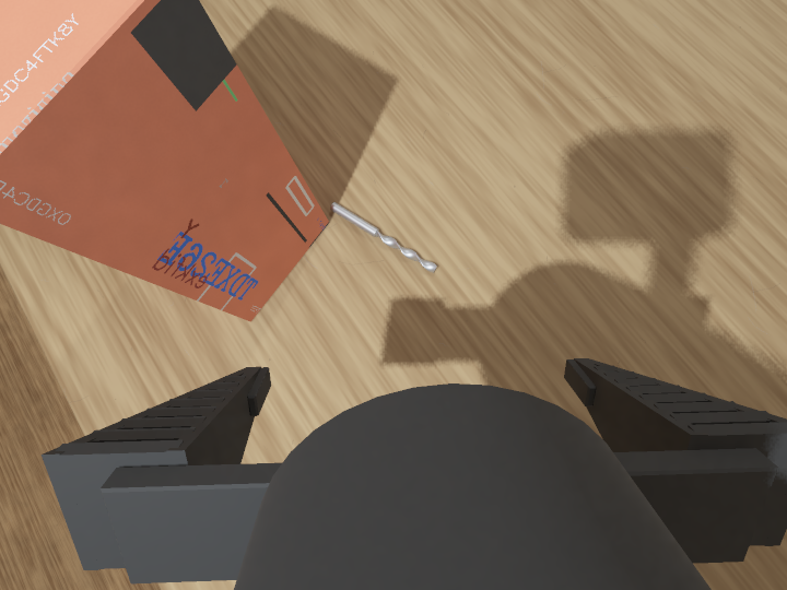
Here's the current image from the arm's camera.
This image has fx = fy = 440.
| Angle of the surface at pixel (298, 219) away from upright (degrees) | 0 degrees |
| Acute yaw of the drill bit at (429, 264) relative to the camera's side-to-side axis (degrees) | 34 degrees |
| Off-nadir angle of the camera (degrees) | 13 degrees |
